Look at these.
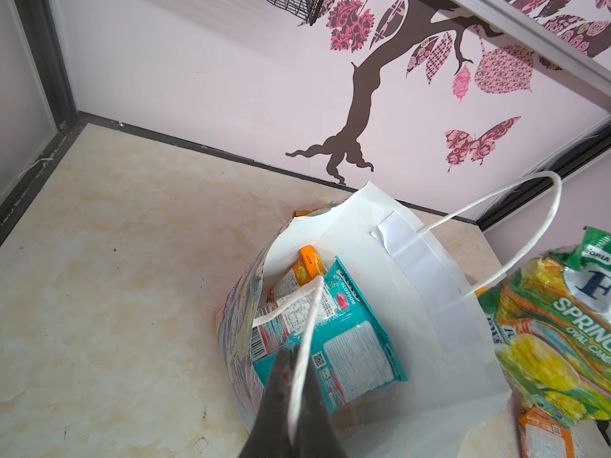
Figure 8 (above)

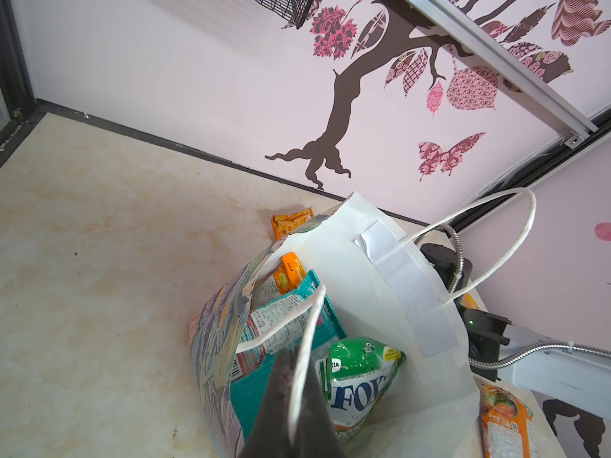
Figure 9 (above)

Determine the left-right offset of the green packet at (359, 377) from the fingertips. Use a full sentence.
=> With respect to the gripper tips, the lateral displacement of the green packet at (359, 377) is 2.4 inches right.
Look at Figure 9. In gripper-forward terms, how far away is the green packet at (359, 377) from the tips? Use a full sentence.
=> For the fingertips to be even with the green packet at (359, 377), the arm must advance 2.9 inches.
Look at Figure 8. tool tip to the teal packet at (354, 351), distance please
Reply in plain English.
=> Straight-line range from the fingertips to the teal packet at (354, 351): 7.9 inches.
